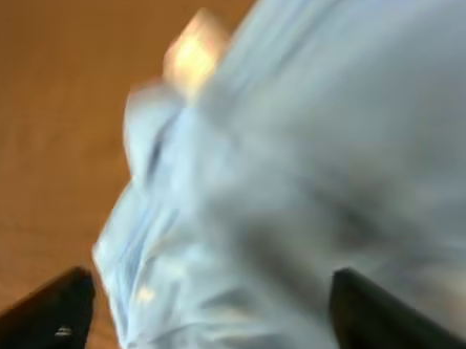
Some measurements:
in my own camera frame should I move up or down so I'm pointing straight at the fabric at (353, 155)
Answer in a sentence. -> For the fingers to point right at the fabric at (353, 155), the wrist-cam view says move up.
Does the fabric at (353, 155) sit on the left-hand side of the gripper in this picture? Reply YES or NO. -> NO
Forward distance along the gripper's axis, fingertips to the fabric at (353, 155)? Answer in a sentence. -> Moving straight along its axis, the tool tip reaches the level of the fabric at (353, 155) after 56 millimeters.
